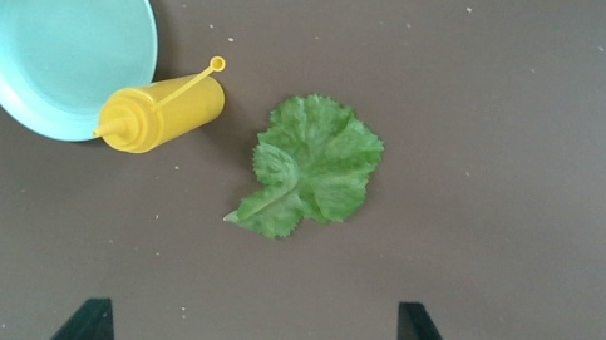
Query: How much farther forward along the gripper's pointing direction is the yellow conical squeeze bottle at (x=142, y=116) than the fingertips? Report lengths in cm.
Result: 17.4 cm
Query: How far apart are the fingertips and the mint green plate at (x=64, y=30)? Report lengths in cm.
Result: 42.3 cm
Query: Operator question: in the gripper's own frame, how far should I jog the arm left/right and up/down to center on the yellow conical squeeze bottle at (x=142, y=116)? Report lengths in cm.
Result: left 8.9 cm and up 5.4 cm
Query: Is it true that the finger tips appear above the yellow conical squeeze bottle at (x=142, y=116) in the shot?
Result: no
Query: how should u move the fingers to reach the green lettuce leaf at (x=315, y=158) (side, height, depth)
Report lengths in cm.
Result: right 3.6 cm, up 0.5 cm and forward 29.6 cm
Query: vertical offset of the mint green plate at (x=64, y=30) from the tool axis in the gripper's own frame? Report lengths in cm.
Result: up 12.8 cm
